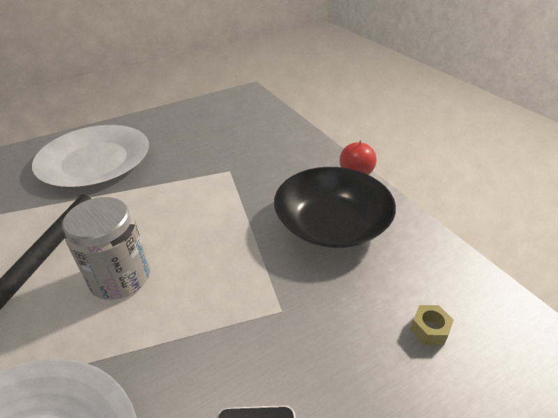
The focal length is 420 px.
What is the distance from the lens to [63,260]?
1.859 feet

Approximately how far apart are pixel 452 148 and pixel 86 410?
2.288m

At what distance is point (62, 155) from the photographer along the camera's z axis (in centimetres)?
75.2

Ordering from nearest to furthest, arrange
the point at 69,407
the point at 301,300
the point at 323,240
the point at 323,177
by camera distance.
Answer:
1. the point at 69,407
2. the point at 301,300
3. the point at 323,240
4. the point at 323,177

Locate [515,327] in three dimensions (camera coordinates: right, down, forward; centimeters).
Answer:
(26.9, 13.4, 47.8)

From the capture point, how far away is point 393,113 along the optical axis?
2621 mm

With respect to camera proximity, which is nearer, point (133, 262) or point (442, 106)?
point (133, 262)

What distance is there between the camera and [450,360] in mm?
449

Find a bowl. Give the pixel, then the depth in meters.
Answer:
(335,206), 0.637 meters

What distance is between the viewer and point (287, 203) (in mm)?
618

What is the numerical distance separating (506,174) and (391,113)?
2.604 ft

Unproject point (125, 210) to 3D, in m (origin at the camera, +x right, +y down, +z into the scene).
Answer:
(-0.174, 0.001, 0.478)

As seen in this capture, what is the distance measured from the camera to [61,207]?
2.135 feet

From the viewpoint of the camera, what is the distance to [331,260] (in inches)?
22.02

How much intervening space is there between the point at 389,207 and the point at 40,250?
1.551 feet

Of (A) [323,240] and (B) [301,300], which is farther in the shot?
(A) [323,240]

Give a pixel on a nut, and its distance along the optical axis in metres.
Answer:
(434, 318), 0.479 metres

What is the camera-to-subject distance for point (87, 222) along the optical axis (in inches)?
18.23

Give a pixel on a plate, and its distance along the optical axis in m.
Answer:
(90, 155), 0.754 m

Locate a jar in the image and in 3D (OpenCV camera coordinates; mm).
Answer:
[107, 247], at (-188, 42, 459)

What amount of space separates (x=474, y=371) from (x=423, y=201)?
1620 mm
